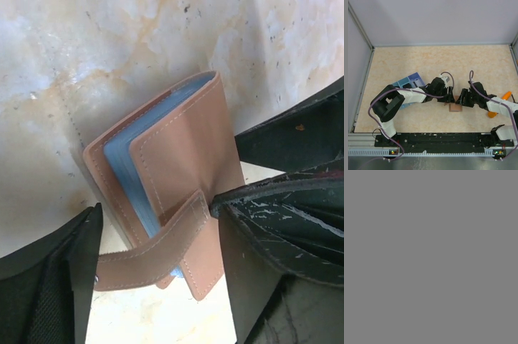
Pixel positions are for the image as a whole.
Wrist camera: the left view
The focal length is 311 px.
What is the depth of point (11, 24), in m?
0.113
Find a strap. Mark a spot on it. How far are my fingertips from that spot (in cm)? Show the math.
Where the fingertips would meet: pixel (159, 212), depth ≈ 14.9 cm
Strap: pixel (151, 251), depth ≈ 12.9 cm
Forward = object depth − fingertip depth = 12.9 − 14.9 = -2.0 cm
Right of the fingertips ≈ -0.3 cm
Down from the fingertips ≈ 1.4 cm
Distance = √(forward² + right² + down²) = √((-2.0)² + (-0.3)² + 1.4²) = 2.5 cm
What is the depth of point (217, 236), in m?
0.172
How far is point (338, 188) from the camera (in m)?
0.125
